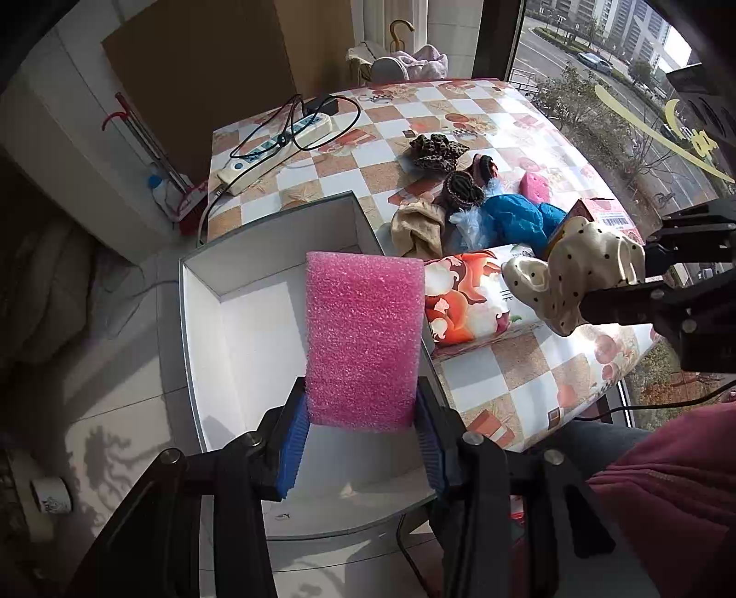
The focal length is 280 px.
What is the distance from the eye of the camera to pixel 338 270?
97 mm

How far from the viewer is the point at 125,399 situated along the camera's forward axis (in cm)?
85.2

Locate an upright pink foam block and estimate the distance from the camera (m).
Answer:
[364,340], 0.100 m

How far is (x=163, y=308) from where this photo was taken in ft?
3.171

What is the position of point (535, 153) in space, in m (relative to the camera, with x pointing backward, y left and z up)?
(-0.415, -0.345, 0.316)

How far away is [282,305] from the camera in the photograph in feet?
1.098

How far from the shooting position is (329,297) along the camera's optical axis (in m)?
0.098

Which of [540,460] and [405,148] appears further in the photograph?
[405,148]

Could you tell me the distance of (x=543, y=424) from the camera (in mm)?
263

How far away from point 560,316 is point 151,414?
1232 millimetres

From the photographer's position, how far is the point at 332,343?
0.329 ft

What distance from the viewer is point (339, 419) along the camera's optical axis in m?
0.104

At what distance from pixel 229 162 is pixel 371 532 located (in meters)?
1.029

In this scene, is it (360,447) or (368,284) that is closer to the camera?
(368,284)

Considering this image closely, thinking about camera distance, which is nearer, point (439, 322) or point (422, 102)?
point (439, 322)

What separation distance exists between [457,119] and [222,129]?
0.508 meters

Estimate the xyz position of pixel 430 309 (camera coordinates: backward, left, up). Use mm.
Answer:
(-258, -64, 4)

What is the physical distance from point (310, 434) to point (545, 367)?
0.287 meters
